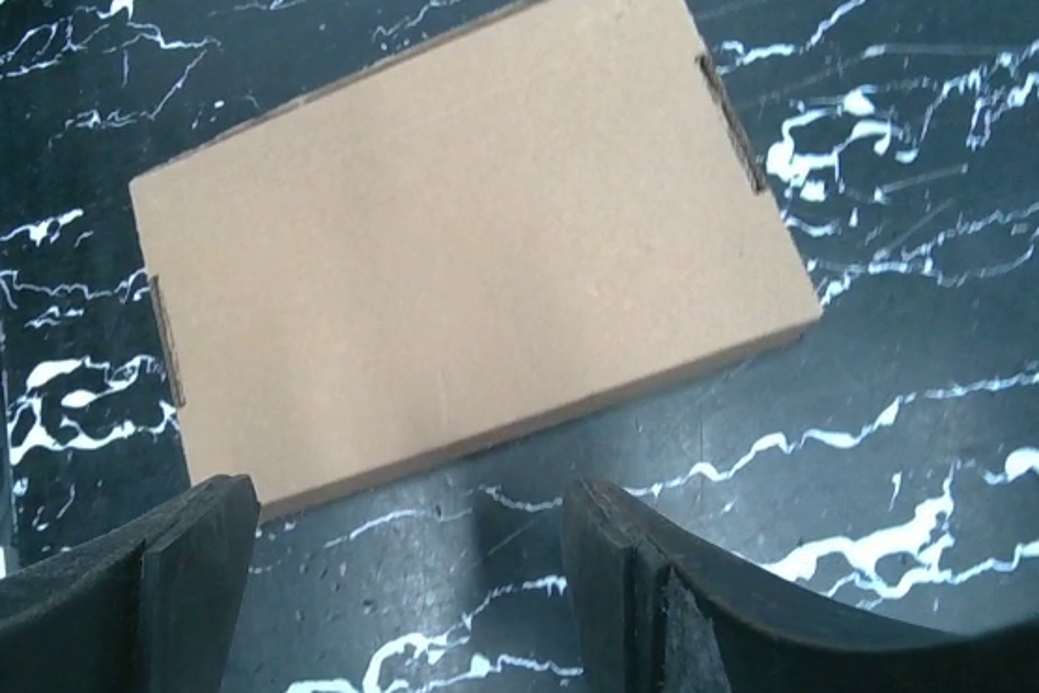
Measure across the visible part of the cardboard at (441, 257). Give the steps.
True size ≈ 19.6 cm
Edges: (171, 365), (740, 138)
Size in the image = √((740 - 171)² + (365 - 138)²) = 613 px
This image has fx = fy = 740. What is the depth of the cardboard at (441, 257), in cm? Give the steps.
Distance = focal length × true size / size in the image = 740 × 19.6 / 613 = 23.7 cm
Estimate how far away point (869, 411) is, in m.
0.229
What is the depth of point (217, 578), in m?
0.131
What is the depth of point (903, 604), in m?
0.219
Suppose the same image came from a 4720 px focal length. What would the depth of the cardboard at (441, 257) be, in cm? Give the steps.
Distance = focal length × true size / size in the image = 4720 × 19.6 / 613 = 150.9 cm
